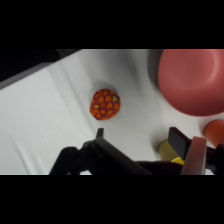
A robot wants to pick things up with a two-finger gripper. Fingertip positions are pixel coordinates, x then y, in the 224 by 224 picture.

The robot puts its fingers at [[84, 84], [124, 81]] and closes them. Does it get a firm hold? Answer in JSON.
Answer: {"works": false, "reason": "slips"}

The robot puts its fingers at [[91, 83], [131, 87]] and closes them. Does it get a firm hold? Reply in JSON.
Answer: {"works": false, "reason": "slips"}

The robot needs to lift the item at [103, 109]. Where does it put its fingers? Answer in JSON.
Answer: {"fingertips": [[88, 95], [122, 112]]}

